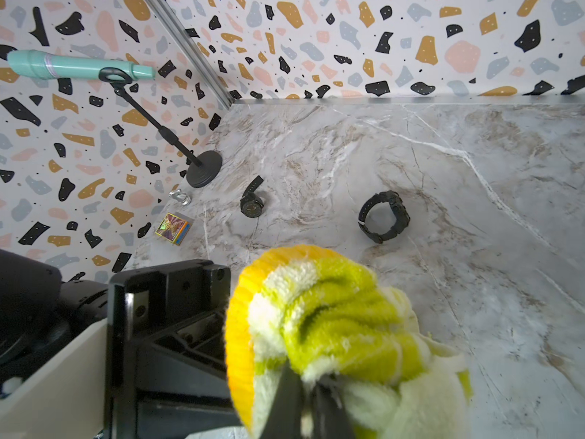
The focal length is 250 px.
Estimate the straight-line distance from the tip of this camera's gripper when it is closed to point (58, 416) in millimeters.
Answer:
106

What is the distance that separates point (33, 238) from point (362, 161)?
75.1 centimetres

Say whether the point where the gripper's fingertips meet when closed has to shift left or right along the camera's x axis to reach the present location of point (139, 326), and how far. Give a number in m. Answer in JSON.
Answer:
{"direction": "left", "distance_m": 0.090}

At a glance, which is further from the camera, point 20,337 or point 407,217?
point 407,217

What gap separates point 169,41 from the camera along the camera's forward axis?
27.96 inches

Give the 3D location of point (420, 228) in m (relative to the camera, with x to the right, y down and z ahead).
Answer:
(0.209, 0.014, 0.386)

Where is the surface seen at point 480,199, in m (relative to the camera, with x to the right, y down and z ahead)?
(0.295, -0.029, 0.365)

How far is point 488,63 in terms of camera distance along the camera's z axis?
0.422 m

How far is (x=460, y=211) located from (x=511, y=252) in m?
0.083

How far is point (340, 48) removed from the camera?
53.7 cm

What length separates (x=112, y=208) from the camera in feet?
2.290

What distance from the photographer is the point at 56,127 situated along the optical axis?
0.583 m

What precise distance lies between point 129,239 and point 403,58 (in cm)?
83.1

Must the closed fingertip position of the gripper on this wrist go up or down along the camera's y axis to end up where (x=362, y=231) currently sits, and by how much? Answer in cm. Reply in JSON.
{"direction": "up", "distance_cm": 3.0}

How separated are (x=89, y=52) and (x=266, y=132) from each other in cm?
42.9

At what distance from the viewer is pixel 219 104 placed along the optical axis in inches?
34.17

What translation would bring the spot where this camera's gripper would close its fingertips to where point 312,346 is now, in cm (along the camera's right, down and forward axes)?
(0.0, -1.4, -2.0)

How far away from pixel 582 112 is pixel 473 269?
11.85 inches

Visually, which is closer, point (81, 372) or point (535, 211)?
point (81, 372)

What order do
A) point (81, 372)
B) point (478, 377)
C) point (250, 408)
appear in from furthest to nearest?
point (478, 377) → point (81, 372) → point (250, 408)

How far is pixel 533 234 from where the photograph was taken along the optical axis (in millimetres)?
316

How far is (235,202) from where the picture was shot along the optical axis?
0.607 m

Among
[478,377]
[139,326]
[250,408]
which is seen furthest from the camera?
[478,377]

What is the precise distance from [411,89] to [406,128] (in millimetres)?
114

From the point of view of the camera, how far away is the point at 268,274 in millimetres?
92

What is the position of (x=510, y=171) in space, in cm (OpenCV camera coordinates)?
(34.4, -7.1, 36.4)

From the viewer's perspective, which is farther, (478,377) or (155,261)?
(155,261)
